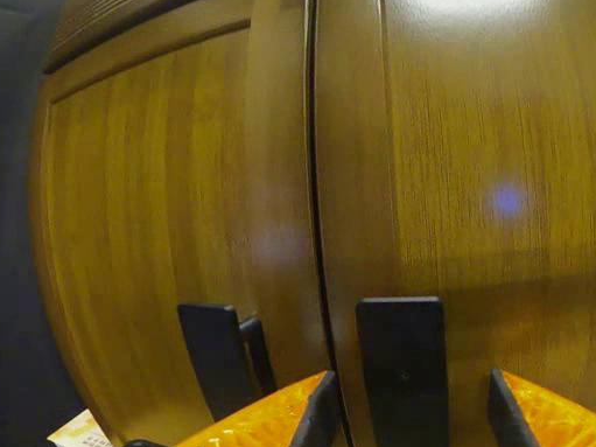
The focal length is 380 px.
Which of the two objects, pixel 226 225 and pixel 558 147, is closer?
pixel 558 147

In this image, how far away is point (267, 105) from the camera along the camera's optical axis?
16.6cm

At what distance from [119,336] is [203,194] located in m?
0.14

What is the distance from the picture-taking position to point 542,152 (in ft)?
0.39

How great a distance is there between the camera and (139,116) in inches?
7.89

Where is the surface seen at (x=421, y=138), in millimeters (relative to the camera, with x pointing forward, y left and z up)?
(138, -48, 39)

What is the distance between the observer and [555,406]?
0.299ft

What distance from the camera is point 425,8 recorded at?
0.13 meters

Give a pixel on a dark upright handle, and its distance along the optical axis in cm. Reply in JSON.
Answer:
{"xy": [404, 403], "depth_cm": 13.7}

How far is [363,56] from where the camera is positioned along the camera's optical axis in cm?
14.5

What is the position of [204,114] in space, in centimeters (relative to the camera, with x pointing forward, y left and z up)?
(18.1, 5.0, 6.1)

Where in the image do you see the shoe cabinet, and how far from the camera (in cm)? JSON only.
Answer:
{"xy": [411, 175], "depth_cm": 14.2}

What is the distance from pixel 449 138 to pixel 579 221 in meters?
0.07

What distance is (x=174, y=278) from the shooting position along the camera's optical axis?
0.20 metres

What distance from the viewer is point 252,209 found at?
0.574 ft

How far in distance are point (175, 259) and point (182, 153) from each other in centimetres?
6.3

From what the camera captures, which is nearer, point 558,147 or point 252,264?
point 558,147

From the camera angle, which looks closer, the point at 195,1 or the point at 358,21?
the point at 358,21

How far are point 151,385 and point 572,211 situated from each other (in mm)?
276
